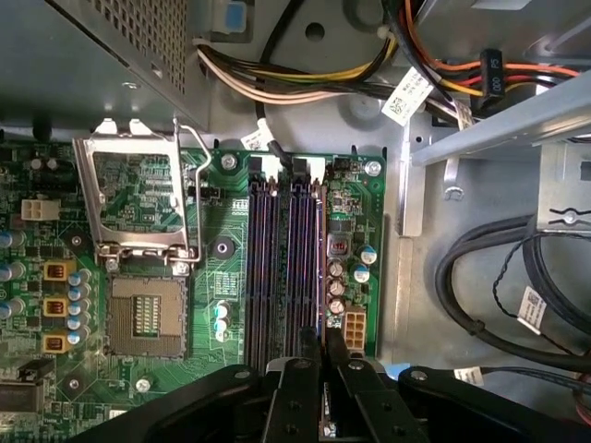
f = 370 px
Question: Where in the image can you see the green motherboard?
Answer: x=139, y=370

